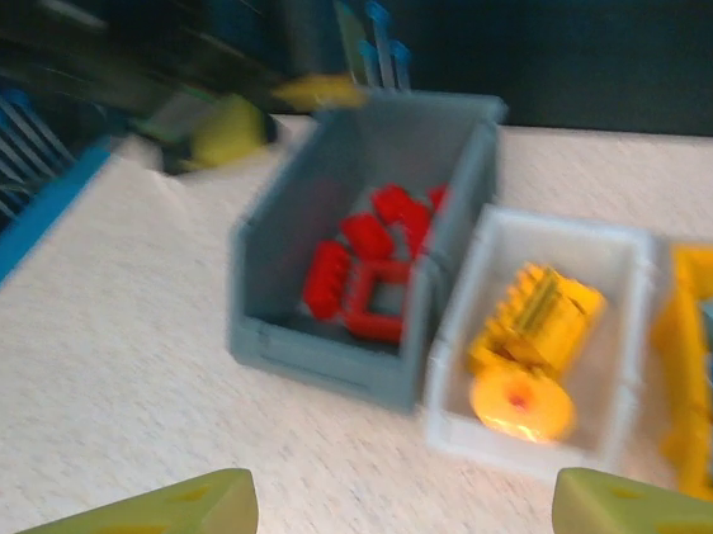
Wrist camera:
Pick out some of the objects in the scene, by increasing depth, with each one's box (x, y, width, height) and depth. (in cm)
yellow toy block: [273, 74, 94, 38], 21.5 cm
yellow toy block: [185, 95, 81, 74], 26.4 cm
orange round toy: [469, 367, 107, 74], 31.6 cm
yellow toy block: [468, 264, 137, 115], 34.6 cm
white plastic bin: [426, 205, 230, 277], 37.1 cm
red toy block: [344, 260, 66, 84], 40.1 cm
red toy block: [303, 241, 48, 80], 42.7 cm
gray plastic bin: [230, 91, 276, 319], 45.4 cm
red toy block: [340, 213, 55, 47], 45.8 cm
red toy block: [429, 185, 19, 28], 46.8 cm
red toy block: [401, 203, 30, 56], 47.1 cm
red toy block: [370, 185, 42, 40], 48.4 cm

